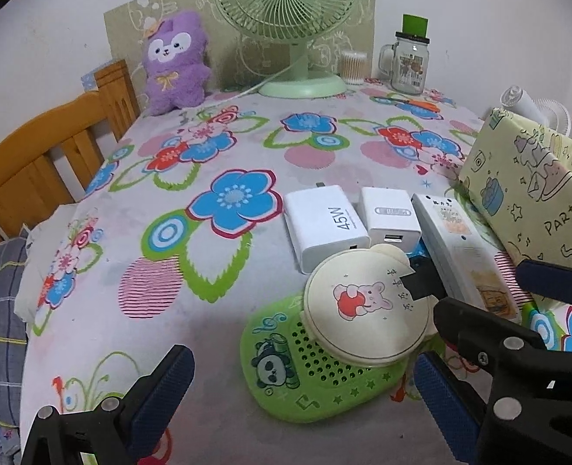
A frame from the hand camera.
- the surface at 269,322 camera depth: 5.7 in.
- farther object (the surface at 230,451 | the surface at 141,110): The surface at 141,110.
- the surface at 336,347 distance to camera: 4.8 in.
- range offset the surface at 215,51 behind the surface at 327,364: 14.1 in.
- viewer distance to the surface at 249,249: 7.6 in.
